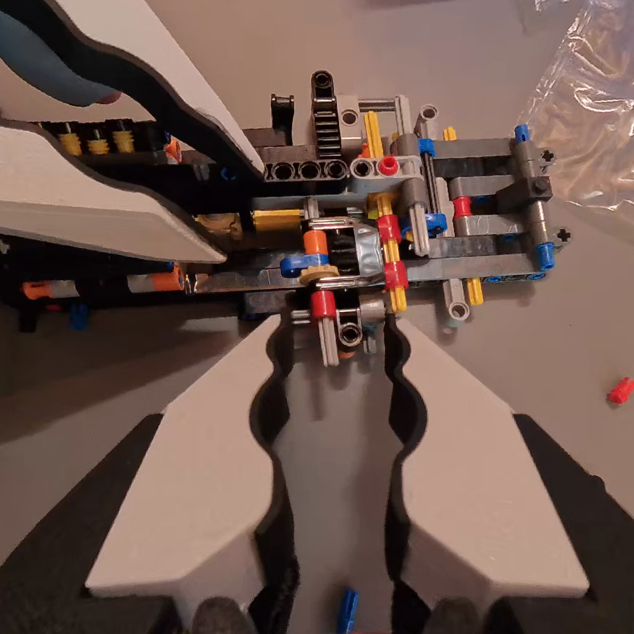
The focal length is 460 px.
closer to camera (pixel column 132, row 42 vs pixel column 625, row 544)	Pixel column 625, row 544
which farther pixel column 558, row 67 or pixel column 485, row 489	Pixel column 558, row 67
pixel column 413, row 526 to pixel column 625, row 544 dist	3.1 centimetres
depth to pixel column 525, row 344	16.6 centimetres
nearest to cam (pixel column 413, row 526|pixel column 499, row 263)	Pixel column 413, row 526
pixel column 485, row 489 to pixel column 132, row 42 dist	12.4 centimetres
